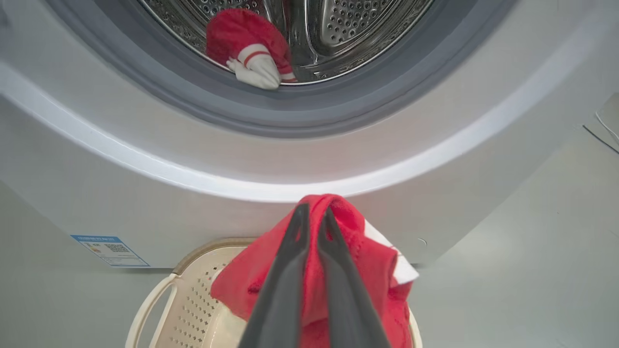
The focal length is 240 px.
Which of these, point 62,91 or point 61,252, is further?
point 61,252

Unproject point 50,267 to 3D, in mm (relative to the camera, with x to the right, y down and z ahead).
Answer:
(-395, 124, 332)

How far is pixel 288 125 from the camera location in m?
0.236

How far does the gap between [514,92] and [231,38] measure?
0.850 feet

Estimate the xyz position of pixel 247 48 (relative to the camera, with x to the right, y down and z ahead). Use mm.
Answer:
(-59, -126, 214)

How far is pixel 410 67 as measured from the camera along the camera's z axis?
19.7cm

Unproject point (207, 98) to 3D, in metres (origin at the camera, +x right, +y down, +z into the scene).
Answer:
(-0.096, -0.080, 0.216)

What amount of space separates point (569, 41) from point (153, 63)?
1.086ft

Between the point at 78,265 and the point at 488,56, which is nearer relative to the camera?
the point at 488,56

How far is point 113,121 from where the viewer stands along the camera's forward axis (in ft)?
0.687

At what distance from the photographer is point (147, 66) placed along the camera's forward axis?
0.189 m

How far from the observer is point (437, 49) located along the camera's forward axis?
185mm

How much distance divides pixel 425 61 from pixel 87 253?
20.76 inches

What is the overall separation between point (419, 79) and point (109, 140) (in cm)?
28.8

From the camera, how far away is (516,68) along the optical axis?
0.624 ft

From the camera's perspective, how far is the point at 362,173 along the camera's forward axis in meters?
0.272

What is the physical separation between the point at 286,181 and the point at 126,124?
0.165 m

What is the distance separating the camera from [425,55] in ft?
0.619

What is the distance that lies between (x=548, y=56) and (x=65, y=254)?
0.637 metres

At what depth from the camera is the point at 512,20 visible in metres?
0.166
